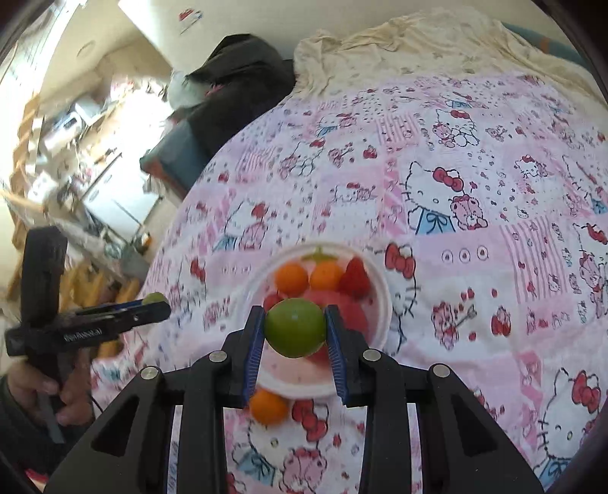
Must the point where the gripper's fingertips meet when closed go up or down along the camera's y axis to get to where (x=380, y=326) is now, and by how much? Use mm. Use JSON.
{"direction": "down", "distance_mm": 40}

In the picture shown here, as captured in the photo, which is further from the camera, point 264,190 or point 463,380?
point 264,190

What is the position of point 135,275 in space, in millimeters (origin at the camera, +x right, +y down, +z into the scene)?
(-1102, 160, 1352)

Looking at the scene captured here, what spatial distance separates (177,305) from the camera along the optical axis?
0.390 meters

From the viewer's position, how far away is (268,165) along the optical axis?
0.490m

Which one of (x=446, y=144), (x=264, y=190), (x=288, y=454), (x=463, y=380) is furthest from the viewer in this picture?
(x=264, y=190)

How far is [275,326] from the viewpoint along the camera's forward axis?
113 mm

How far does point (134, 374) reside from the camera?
0.300 meters

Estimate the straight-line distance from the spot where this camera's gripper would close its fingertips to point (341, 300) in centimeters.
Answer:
10.0

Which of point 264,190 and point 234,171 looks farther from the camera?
point 234,171

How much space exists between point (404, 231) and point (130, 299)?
1585 mm

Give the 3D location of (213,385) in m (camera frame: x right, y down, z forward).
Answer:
(-0.025, 0.042, 0.062)

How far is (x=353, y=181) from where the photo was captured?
14.46 inches

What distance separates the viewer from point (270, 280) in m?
0.329

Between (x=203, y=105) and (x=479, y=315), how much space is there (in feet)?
2.838

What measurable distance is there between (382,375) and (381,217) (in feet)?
0.844

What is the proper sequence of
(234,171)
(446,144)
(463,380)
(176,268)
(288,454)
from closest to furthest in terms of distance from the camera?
1. (463,380)
2. (288,454)
3. (446,144)
4. (176,268)
5. (234,171)

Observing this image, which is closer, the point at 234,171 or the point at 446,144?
the point at 446,144

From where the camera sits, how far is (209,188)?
502mm

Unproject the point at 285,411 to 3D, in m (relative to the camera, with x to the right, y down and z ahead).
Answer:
(-0.009, 0.170, 0.210)

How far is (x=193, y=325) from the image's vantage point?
0.341 metres

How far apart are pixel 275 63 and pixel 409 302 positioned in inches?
47.21

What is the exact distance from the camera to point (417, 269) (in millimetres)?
236

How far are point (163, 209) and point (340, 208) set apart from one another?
248.5 centimetres

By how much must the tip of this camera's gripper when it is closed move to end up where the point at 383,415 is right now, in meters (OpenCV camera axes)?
(0.023, 0.007, -0.081)

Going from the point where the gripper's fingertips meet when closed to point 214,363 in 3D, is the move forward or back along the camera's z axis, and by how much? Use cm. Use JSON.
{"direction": "back", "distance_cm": 5.7}

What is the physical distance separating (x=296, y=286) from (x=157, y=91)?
10.832 ft
